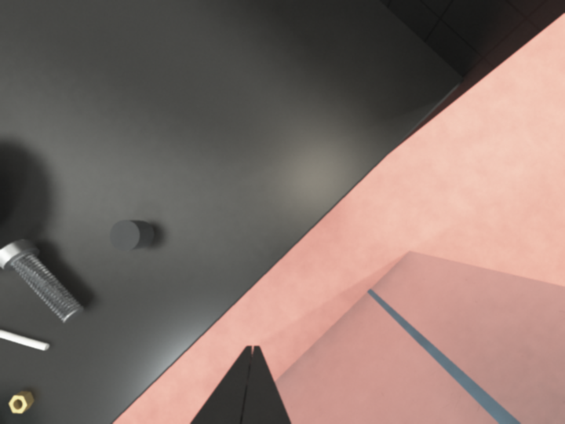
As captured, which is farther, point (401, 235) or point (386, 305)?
point (401, 235)

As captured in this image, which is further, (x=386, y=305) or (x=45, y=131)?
(x=386, y=305)

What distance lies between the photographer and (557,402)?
35.8cm

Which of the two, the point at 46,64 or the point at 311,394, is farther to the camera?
the point at 311,394

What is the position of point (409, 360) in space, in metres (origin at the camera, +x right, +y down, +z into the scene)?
(0.263, 0.308, 0.633)

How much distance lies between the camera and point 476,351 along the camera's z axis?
1.685 feet

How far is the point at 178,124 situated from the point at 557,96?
4.798 ft

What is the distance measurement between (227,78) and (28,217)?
251 mm

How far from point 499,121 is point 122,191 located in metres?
1.343

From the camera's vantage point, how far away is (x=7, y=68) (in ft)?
1.065

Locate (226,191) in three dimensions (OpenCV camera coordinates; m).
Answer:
(-0.056, -0.020, 0.305)

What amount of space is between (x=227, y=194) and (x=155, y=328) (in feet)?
0.495

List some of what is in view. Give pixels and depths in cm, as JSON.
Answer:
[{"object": "nut", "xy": [18, 403], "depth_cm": 30.5}, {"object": "bolt", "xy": [39, 278], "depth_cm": 28.9}]

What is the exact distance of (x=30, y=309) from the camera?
312 mm

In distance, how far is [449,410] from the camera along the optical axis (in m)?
0.464

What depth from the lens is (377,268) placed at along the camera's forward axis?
1165mm

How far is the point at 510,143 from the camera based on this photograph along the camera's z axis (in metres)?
1.157

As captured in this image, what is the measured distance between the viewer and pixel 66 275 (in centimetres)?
31.1
